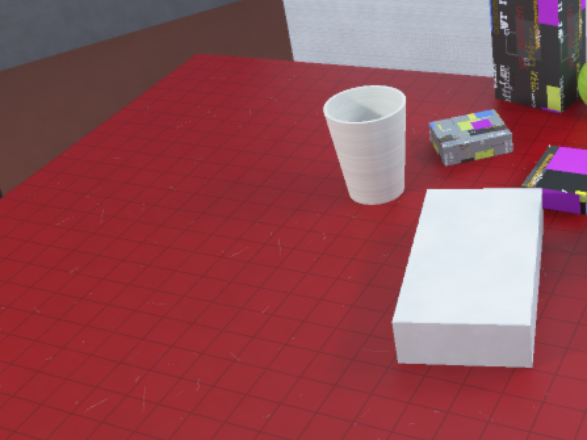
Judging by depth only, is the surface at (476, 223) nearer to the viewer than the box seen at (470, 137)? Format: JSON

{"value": true}

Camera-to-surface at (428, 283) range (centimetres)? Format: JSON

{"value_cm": 87.4}

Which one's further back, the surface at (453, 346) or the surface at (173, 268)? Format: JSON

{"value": "surface at (173, 268)"}

